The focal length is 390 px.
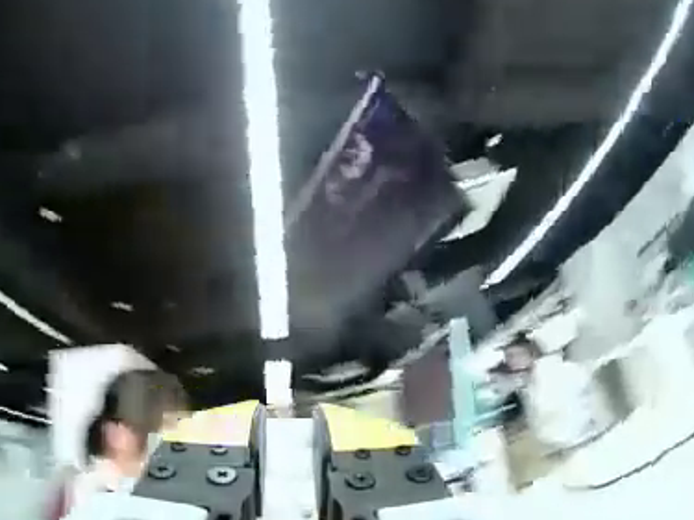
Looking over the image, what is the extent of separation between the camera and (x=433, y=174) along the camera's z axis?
2.252 ft

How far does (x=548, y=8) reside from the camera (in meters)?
2.238

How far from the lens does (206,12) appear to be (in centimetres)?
187.4

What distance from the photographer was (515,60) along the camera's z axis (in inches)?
104.49

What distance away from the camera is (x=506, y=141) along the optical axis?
136.69 inches

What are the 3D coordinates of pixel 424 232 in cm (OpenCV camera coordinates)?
(14.5, -5.0, 71.7)

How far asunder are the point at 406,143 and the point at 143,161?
8.573 feet

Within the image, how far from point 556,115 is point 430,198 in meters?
3.504

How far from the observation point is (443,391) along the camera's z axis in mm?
667

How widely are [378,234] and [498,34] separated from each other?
2509 mm

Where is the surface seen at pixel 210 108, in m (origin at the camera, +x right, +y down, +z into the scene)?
(-0.930, -1.063, 2.468)

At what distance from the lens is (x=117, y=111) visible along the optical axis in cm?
224.7

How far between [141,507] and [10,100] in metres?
3.031

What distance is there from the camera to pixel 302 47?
7.584ft

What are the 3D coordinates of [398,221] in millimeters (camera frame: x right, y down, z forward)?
(103, -76, 765)

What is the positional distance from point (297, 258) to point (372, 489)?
1024 mm

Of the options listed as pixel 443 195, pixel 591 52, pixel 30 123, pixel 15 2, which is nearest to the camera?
pixel 443 195

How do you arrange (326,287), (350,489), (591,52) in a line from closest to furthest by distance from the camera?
(350,489)
(326,287)
(591,52)

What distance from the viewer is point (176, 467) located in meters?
0.066

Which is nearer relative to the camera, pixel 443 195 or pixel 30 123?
pixel 443 195

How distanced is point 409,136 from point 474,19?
235.4cm

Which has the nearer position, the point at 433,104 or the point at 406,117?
the point at 406,117

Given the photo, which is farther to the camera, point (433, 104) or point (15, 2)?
point (433, 104)
